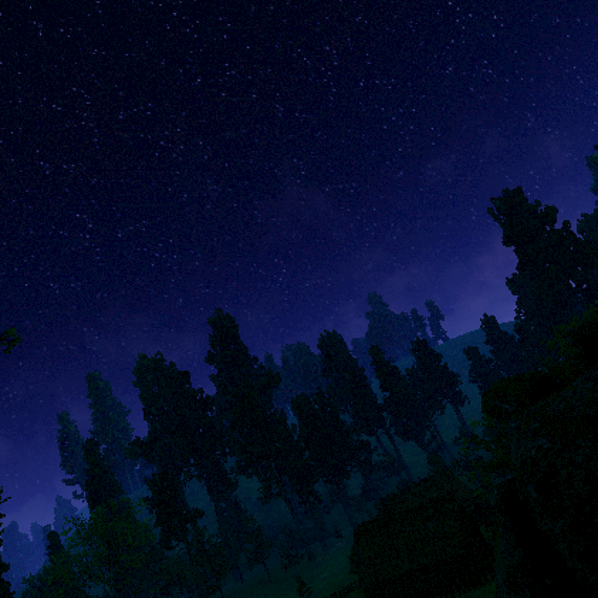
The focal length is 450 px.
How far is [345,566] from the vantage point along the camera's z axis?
233ft

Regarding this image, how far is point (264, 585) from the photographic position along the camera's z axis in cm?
7710

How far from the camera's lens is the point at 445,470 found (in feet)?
238

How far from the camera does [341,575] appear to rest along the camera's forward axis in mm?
66269

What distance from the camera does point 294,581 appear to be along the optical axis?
75.2 m
